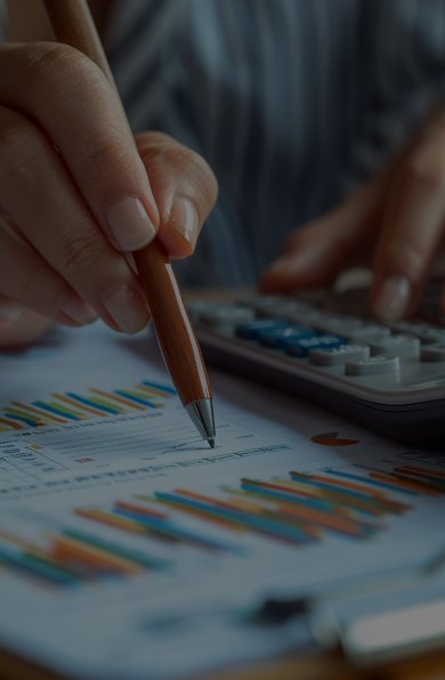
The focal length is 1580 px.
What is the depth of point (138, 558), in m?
0.309
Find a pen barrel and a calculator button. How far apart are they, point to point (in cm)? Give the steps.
Pen barrel: at (172, 324), depth: about 38.5 cm
Calculator button: at (273, 306), depth: about 49.6 cm
Difference in the image plane: about 2.9 cm
Depth difference = 49.6 - 38.5 = 11.1 cm
Straight-line distance = sqrt(difference in the image plane^2 + depth difference^2) = sqrt(2.9^2 + 11.1^2) = 11.5 cm
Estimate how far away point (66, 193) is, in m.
0.398
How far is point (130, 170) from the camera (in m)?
0.390
